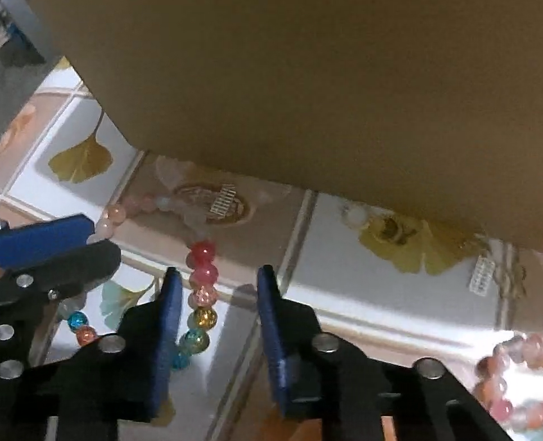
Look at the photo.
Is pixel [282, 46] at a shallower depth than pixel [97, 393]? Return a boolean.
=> False
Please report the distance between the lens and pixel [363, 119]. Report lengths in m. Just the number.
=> 0.107
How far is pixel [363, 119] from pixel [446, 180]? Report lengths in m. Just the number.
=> 0.042
